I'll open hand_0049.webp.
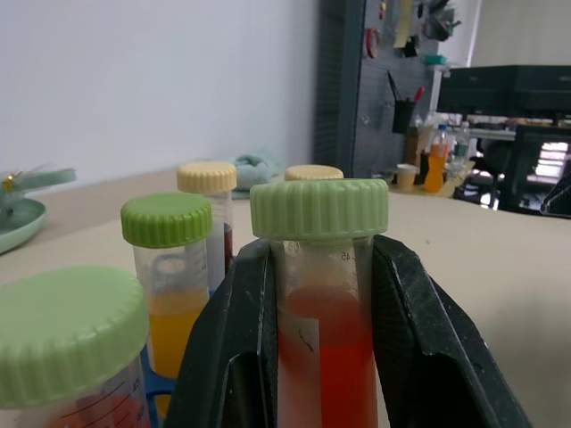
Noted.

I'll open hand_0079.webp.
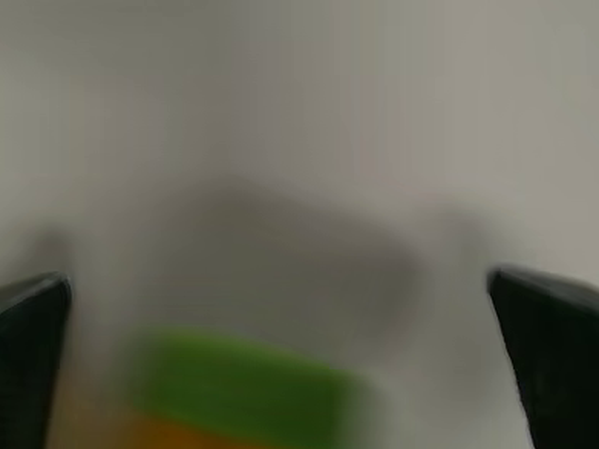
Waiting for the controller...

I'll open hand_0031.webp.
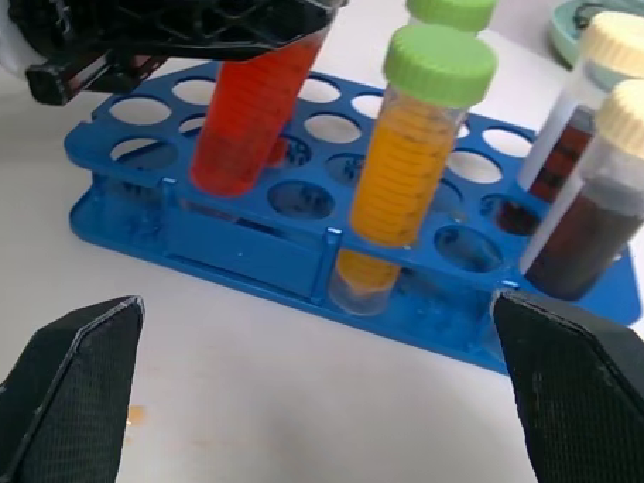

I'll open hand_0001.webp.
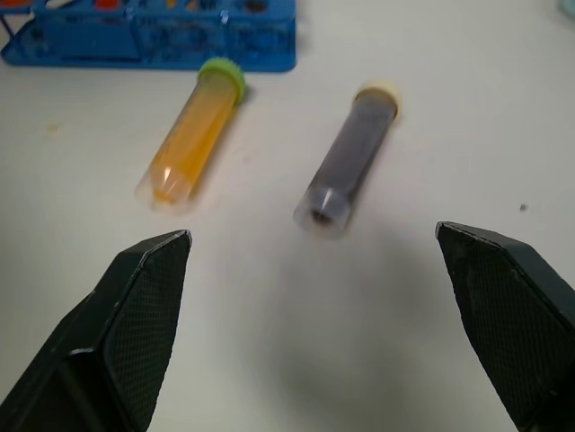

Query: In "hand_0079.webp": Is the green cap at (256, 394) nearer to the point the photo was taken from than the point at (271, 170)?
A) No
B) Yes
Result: B) Yes
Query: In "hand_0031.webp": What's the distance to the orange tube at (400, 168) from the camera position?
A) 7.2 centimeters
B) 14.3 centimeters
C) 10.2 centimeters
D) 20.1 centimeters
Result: D) 20.1 centimeters
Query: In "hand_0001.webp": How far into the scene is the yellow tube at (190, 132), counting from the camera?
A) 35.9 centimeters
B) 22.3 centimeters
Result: B) 22.3 centimeters
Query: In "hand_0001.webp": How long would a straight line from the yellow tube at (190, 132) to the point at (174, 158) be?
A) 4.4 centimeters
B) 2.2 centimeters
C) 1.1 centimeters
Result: B) 2.2 centimeters
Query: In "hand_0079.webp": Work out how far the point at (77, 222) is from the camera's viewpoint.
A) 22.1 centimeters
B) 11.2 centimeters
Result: B) 11.2 centimeters
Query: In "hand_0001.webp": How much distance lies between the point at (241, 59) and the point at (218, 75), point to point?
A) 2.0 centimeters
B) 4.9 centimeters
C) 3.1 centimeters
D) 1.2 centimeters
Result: B) 4.9 centimeters
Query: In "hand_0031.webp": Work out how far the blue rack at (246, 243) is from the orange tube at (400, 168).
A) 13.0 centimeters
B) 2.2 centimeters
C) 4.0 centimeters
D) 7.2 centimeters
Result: D) 7.2 centimeters
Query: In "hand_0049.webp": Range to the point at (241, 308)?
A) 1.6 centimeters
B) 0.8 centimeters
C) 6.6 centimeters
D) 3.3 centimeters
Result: C) 6.6 centimeters
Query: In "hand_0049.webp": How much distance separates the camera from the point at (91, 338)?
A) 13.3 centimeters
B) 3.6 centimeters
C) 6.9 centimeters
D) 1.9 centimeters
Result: C) 6.9 centimeters
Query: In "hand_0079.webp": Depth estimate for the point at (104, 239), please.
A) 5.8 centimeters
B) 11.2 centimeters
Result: B) 11.2 centimeters
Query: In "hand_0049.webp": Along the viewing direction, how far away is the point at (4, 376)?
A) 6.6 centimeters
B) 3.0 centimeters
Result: A) 6.6 centimeters
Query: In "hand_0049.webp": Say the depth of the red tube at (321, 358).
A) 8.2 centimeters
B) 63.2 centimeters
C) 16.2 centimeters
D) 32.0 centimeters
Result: A) 8.2 centimeters
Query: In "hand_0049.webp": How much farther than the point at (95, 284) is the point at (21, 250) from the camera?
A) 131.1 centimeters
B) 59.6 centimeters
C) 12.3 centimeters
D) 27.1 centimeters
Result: D) 27.1 centimeters
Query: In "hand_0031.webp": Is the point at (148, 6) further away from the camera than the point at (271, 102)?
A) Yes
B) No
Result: B) No
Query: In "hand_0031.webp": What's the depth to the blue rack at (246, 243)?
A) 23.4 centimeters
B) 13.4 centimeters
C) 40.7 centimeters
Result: A) 23.4 centimeters
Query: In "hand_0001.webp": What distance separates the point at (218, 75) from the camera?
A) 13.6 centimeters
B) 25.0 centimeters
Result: B) 25.0 centimeters
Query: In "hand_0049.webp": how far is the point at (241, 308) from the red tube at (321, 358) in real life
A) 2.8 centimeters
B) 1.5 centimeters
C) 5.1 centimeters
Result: A) 2.8 centimeters
